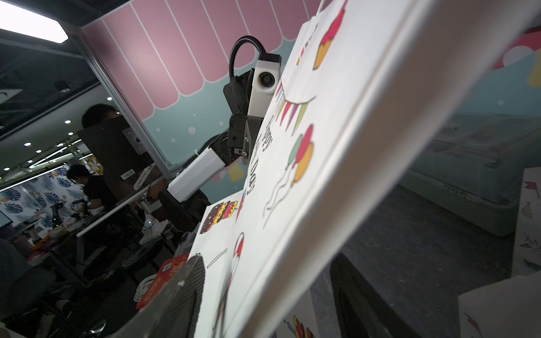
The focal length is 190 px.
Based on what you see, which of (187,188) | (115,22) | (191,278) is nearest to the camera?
(191,278)

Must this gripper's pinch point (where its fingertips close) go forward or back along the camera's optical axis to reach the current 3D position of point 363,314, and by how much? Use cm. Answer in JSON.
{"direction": "back", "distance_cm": 2.9}

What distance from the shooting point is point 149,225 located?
4.181 ft

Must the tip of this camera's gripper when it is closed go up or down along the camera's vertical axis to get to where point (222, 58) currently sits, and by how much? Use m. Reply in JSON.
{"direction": "up", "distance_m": 0.398}

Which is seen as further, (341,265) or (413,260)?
(413,260)

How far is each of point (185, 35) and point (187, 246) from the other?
3.076 ft

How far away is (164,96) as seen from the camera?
692mm

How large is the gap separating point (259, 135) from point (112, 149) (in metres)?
0.839

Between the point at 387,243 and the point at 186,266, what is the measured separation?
25.77 inches

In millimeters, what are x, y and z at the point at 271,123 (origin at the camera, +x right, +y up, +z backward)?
(4, 32, -161)

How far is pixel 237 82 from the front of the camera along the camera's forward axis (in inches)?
13.22

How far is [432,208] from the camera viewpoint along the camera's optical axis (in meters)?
0.600

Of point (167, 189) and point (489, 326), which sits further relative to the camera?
point (167, 189)

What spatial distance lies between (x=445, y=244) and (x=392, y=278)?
16.9 cm

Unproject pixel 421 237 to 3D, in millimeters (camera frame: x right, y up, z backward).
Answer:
(446, -197, -542)

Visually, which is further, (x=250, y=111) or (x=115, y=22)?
(x=115, y=22)

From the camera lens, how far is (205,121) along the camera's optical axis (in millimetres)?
733

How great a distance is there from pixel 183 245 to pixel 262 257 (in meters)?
1.170

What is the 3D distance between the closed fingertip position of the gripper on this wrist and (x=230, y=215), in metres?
0.130

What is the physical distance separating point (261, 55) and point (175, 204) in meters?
0.373

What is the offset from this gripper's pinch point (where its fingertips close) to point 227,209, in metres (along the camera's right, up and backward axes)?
(-0.049, -0.003, -0.140)

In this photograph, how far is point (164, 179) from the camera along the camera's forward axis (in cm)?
89.6

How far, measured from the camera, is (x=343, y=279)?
0.082 metres

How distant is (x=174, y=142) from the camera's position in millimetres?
747

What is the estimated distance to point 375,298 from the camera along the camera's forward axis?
0.066 meters

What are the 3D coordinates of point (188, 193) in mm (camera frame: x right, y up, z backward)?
(-188, -66, -456)

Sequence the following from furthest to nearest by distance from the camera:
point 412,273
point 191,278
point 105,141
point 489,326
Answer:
point 105,141
point 412,273
point 489,326
point 191,278
